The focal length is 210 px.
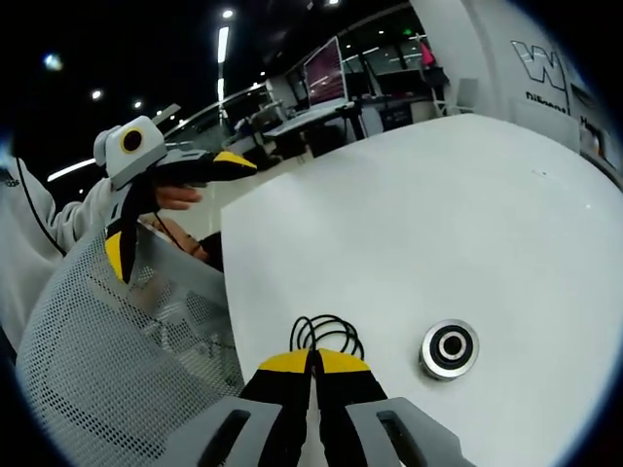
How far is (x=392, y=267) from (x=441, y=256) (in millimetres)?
52

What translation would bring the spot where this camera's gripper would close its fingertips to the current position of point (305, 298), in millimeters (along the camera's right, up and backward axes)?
(-13, 12, -68)

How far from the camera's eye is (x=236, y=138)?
327.4 centimetres

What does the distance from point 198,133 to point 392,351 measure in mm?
5593

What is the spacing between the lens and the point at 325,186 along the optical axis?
364mm

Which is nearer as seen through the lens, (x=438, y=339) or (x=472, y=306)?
(x=438, y=339)

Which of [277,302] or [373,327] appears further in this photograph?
[277,302]

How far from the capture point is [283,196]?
0.390 m

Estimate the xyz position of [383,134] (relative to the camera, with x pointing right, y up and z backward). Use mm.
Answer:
(210, 340, -536)

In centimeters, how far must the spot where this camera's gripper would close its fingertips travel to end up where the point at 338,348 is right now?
3.1

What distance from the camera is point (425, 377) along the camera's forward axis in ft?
0.344

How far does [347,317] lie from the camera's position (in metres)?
0.164

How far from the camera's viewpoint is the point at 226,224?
1.285 feet

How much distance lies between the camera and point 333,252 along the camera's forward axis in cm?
22.8

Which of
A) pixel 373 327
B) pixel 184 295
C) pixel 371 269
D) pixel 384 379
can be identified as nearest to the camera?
pixel 384 379

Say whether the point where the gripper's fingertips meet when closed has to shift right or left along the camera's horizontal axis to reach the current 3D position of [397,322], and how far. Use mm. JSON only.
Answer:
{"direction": "right", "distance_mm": 62}

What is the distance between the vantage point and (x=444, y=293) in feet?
0.479

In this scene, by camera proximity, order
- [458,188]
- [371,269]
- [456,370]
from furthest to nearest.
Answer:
[458,188]
[371,269]
[456,370]

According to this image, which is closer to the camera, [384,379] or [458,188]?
[384,379]

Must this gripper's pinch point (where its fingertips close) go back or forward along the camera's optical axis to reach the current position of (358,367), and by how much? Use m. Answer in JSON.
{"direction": "back", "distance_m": 0.043}

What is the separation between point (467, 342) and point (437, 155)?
38.7 centimetres

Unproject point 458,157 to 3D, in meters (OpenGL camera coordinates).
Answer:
(0.295, 0.182, -0.314)

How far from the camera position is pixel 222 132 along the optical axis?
4132 millimetres

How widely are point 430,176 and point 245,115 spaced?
11.669 feet

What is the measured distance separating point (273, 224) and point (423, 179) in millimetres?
255

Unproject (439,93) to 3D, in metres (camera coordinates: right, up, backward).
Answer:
(1.389, 1.690, -1.483)

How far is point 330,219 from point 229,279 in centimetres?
15.8
